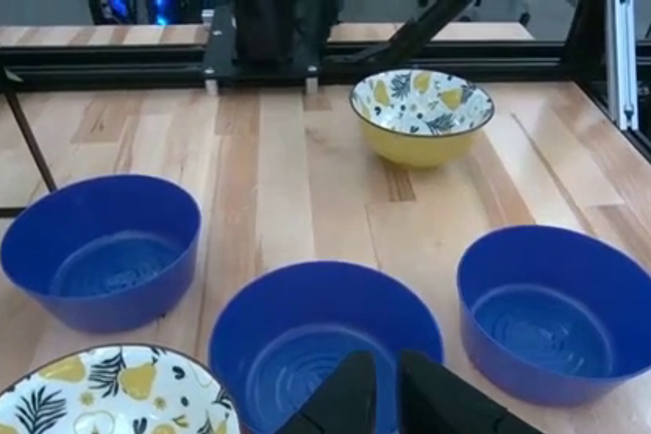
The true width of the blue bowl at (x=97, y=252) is 119 mm.
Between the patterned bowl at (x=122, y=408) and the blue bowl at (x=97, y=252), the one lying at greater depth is the blue bowl.
